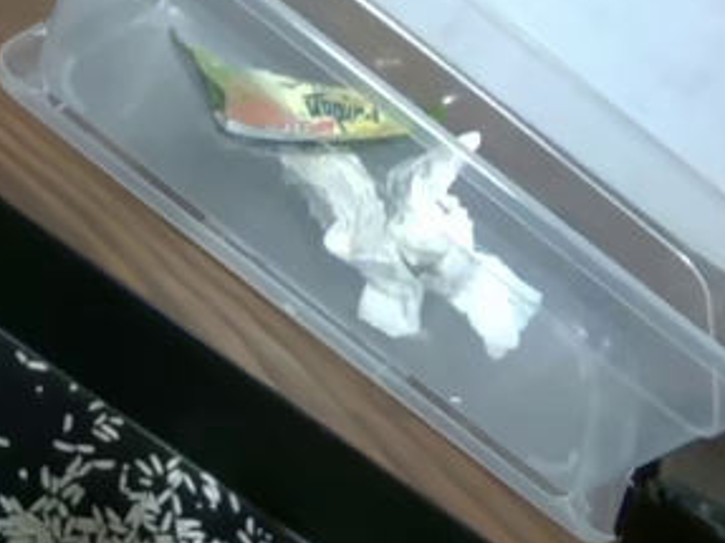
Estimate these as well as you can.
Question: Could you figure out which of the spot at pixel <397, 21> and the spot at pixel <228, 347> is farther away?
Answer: It's the spot at pixel <397, 21>.

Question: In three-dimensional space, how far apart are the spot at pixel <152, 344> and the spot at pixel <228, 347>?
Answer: Approximately 6.3 cm.

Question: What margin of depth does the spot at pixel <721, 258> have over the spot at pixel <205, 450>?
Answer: By about 12.7 cm.

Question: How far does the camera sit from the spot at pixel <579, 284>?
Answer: Roughly 29.4 cm from the viewpoint.

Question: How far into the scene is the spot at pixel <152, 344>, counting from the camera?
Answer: Its depth is about 24.8 cm.

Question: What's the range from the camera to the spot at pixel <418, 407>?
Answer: Roughly 34.3 cm from the viewpoint.

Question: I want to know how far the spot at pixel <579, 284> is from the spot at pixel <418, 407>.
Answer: I get 8.8 cm.

